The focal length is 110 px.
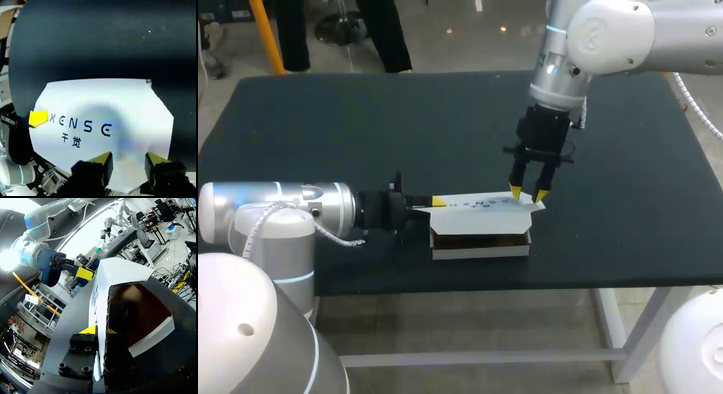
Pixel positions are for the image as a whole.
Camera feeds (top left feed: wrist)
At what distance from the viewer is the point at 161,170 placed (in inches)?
2.30

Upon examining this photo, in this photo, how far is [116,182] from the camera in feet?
0.355

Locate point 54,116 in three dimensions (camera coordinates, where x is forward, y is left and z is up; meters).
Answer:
(0.185, 0.079, -0.030)

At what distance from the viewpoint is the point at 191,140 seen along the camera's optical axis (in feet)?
0.427

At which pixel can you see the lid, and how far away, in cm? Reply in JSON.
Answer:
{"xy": [125, 108], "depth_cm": 12.9}

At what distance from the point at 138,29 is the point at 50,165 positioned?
3.096 metres

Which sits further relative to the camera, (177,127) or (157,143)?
(177,127)

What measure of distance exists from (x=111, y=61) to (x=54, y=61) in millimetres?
152

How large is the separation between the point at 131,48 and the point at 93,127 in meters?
0.130

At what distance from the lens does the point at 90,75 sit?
0.201 metres

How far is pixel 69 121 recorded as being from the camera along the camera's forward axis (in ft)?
0.540

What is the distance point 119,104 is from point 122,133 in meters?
0.035

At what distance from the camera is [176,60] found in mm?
122

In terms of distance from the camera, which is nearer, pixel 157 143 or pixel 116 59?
pixel 157 143

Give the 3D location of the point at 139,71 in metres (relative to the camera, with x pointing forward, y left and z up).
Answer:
(0.155, -0.062, 0.042)

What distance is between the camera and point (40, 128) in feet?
0.637

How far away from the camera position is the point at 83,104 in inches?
6.30
